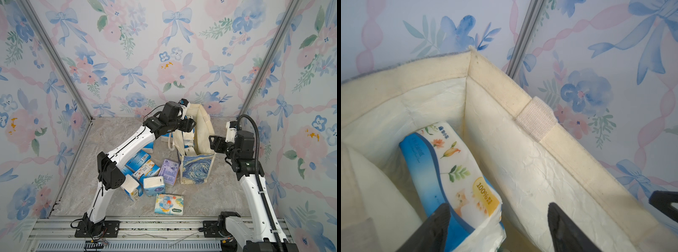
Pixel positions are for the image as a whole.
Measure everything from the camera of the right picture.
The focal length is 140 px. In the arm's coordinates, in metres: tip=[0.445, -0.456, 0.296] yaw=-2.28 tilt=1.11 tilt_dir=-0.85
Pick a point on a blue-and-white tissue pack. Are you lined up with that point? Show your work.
Blue-and-white tissue pack: at (453, 170)
Going straight down, the gripper lands at: (486, 215)
Offset right in the picture ~ -0.037 m
Offset up in the picture ~ 0.038 m
Picture right, in the arm's axes = (cos(yaw), sin(yaw)) = (cos(-2.28), sin(-2.28)) = (-0.651, -0.759)
Picture up, in the arm's axes = (-sin(yaw), cos(yaw)) = (0.759, -0.651)
Move = offset right * picture right + offset up * picture up = -0.037 * (-0.651, -0.759) + 0.038 * (0.759, -0.651) = (0.053, 0.003) m
Goal = tip + move = (0.445, -0.456) + (0.053, 0.003) = (0.498, -0.453) m
Length of the move = sqrt(0.053**2 + 0.003**2) = 0.053 m
Lined up (within 0.02 m)? 0.053 >= 0.02, so no
